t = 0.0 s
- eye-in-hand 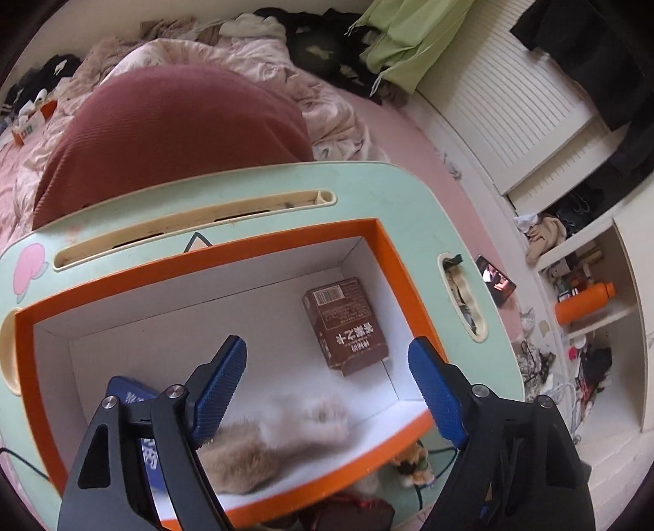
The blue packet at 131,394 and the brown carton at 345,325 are fifteen centimetres apart.
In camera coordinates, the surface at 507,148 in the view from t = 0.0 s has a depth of fifty-four centimetres.
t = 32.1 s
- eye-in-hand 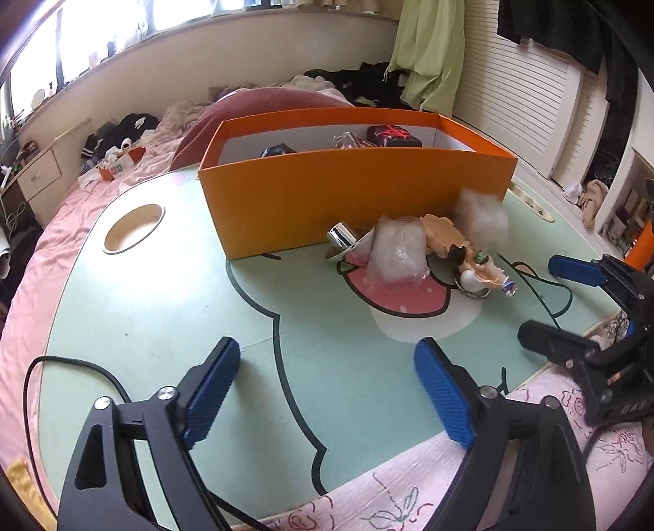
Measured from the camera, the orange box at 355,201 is fourteen centimetres away.
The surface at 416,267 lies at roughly twelve centimetres from the camera.
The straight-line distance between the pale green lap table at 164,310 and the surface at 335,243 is twelve centimetres.
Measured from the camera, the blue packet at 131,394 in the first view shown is ten centimetres away.
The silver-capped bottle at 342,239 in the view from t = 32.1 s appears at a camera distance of fourteen centimetres.
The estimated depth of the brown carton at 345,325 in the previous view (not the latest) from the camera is seventeen centimetres.
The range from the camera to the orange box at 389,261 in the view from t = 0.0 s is fifteen centimetres.
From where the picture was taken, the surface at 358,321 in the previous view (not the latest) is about seventeen centimetres away.
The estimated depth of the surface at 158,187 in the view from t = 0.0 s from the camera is eighteen centimetres.
